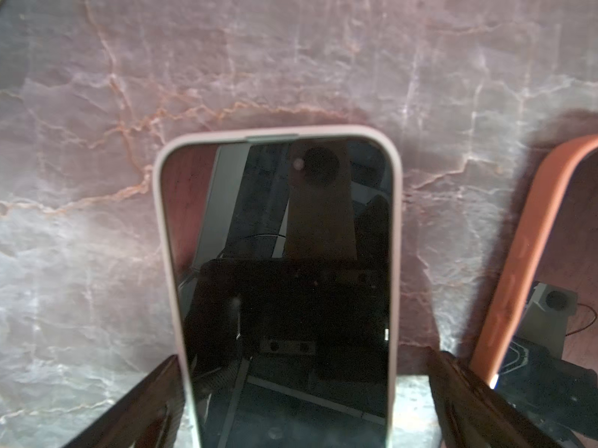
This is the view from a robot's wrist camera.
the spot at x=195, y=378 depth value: 0.093 metres
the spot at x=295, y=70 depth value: 0.079 metres
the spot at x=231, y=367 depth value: 0.092 metres
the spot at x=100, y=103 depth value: 0.085 metres
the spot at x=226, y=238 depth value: 0.083 metres
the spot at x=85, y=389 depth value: 0.106 metres
